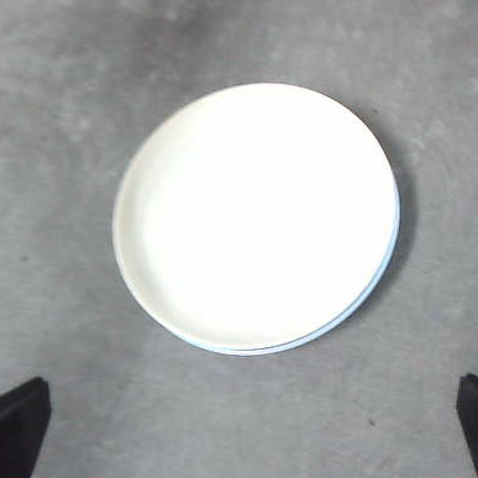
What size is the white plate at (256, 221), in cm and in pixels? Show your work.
Physical size ≈ 20.4 cm
Opposite edges: (156, 318), (357, 117)
Size in pixels = sqrt((357 - 156)^2 + (318 - 117)^2) = 284 px
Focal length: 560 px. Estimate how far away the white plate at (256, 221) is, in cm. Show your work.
Distance = focal length * physical size / size in pixels = 560 * 20.4 / 284 = 40.2 cm
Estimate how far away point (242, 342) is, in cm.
38.4
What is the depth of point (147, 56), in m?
0.520
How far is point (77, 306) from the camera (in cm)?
43.9
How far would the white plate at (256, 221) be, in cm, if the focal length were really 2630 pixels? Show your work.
Distance = focal length * physical size / size in pixels = 2630 * 20.4 / 284 = 188.9 cm
